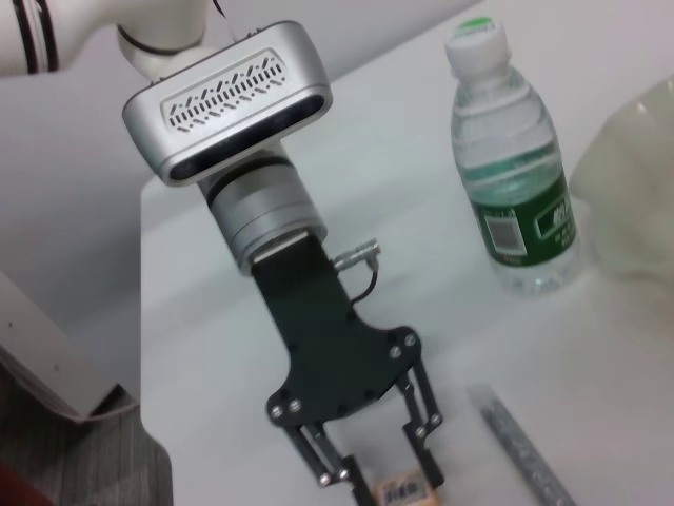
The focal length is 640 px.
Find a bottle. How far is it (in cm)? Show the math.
Pixel: (511, 190)
Edges: (458, 168), (559, 143)
Size in pixels = √((559 − 458)² + (168 − 143)²) = 104 px
Real size ≈ 5.8 cm
Distance = focal length × real size ÷ size in pixels = 640 × 5.8 ÷ 104 = 35.7 cm
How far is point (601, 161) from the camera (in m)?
0.418
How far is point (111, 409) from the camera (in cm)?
166.6
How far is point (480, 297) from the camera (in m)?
0.444
